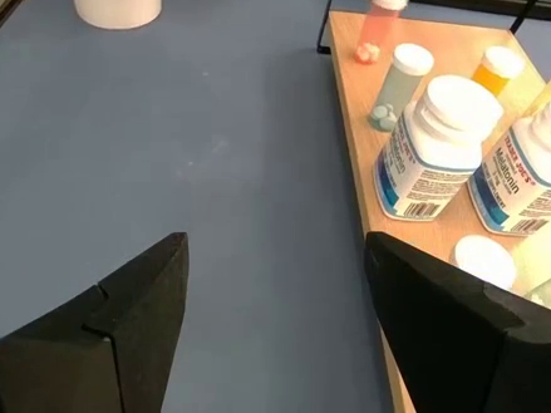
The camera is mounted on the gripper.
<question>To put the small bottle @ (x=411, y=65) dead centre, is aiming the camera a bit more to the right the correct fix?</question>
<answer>yes</answer>
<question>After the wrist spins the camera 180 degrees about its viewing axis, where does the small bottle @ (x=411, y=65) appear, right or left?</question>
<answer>left</answer>
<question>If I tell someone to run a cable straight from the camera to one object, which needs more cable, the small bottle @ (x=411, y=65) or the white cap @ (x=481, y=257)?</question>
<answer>the small bottle</answer>
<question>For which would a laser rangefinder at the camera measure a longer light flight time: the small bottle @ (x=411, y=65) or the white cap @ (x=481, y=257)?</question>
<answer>the small bottle</answer>
